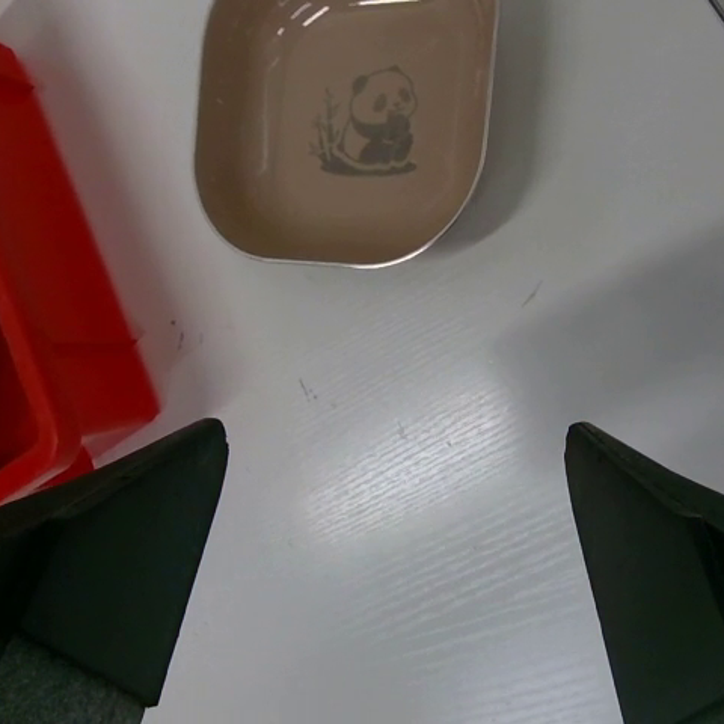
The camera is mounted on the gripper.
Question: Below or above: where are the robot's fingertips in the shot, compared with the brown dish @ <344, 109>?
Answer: The robot's fingertips appear below the brown dish @ <344, 109> in the shot.

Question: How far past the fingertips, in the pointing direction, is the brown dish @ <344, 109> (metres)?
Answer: About 0.191 m, forward only.

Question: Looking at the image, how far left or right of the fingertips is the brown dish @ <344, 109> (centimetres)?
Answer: About 3.0 cm to the left.

